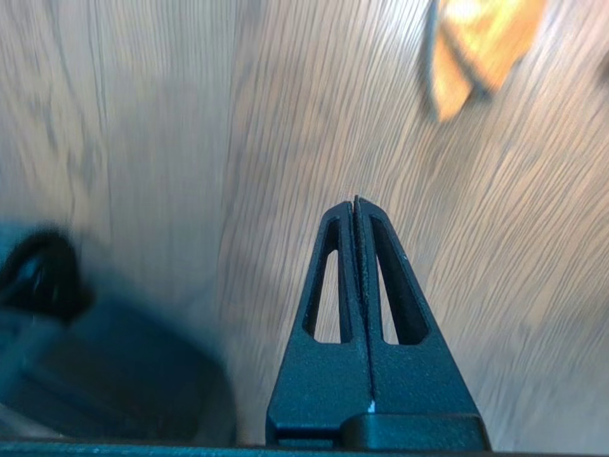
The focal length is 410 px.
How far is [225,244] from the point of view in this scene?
1.578ft

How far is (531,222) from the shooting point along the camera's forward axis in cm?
43.7

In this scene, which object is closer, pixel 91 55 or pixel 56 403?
pixel 56 403

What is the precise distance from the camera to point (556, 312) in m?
0.489

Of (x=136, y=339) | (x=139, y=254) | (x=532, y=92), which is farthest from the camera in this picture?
(x=139, y=254)

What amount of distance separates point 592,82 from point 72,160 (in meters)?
0.529

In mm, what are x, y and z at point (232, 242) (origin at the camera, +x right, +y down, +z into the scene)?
(-84, 15, 478)

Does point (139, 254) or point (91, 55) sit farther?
point (139, 254)

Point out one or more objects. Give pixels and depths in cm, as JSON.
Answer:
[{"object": "cloth", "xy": [478, 51], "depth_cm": 31.3}]

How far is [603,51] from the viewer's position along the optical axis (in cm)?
35.3

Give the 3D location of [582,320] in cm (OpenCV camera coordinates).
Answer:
(34.5, 11.5, 49.0)

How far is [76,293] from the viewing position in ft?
1.673

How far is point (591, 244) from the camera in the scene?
0.442 metres

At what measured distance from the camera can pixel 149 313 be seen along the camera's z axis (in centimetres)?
54.0

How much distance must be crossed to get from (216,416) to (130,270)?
206mm

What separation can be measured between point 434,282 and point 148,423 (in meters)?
0.332

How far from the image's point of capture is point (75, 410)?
312 mm

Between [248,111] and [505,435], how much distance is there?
0.595 metres
